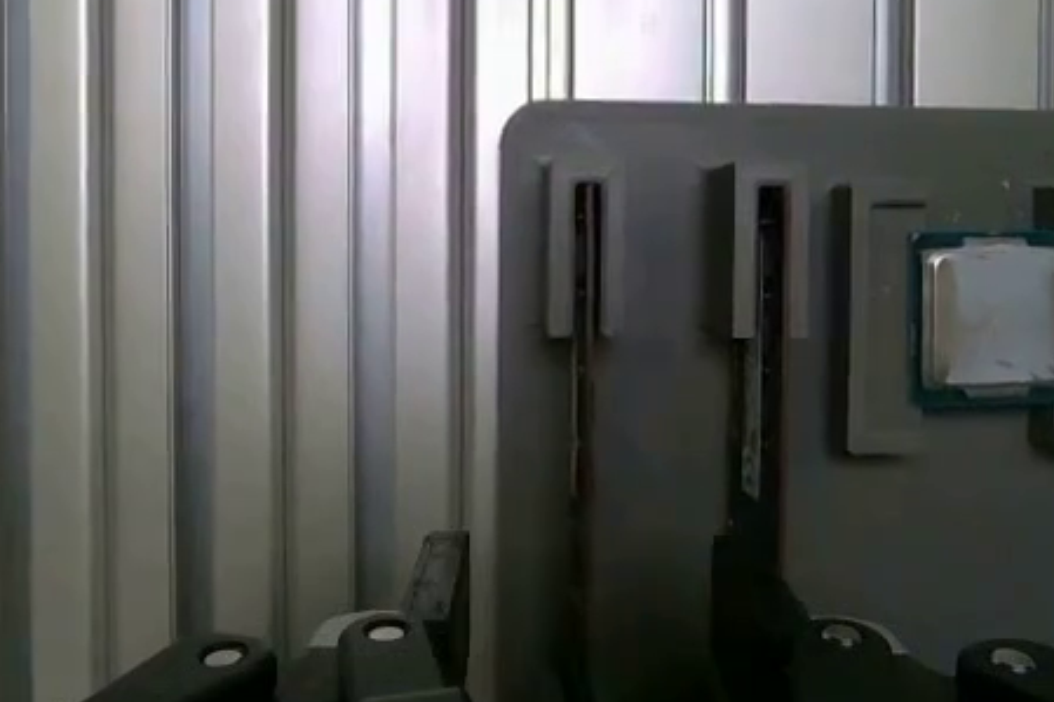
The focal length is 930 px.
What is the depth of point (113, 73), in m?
0.202
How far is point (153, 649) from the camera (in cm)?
20.4
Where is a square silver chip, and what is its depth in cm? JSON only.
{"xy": [998, 332], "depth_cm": 19.3}
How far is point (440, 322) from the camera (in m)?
0.206
